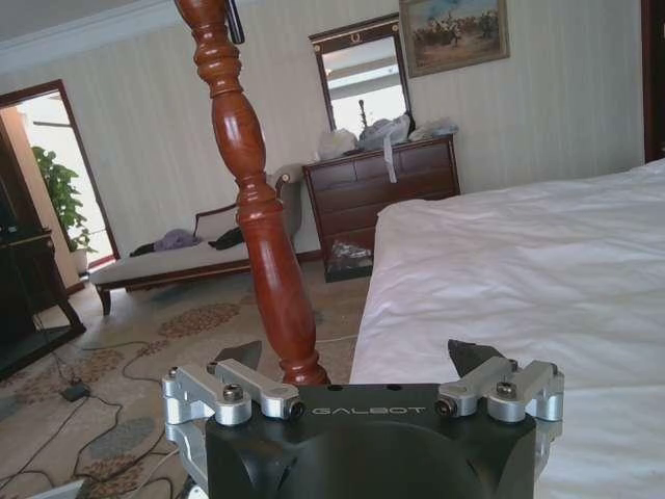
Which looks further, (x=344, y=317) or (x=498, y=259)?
(x=344, y=317)

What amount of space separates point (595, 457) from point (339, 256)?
3.007m

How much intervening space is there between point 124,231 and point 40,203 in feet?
4.009

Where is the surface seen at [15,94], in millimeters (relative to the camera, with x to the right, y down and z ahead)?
(-3002, -1510, 3814)

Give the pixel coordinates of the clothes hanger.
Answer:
(256, 213)

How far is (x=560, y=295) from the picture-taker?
614 millimetres

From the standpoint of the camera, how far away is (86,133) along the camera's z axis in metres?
3.857

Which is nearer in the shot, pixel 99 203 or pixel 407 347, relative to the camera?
pixel 407 347

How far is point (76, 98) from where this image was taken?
378.4 cm

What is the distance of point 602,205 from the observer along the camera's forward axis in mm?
1104

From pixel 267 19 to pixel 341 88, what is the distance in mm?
852

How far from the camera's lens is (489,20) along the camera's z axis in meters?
3.241

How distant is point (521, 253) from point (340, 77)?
3038 millimetres

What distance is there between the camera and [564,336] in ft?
1.605

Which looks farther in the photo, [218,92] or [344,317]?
[344,317]

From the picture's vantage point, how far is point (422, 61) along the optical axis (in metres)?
3.366

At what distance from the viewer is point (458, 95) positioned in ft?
11.198

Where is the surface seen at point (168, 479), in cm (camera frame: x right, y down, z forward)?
(-53.9, 73.0, 131.8)
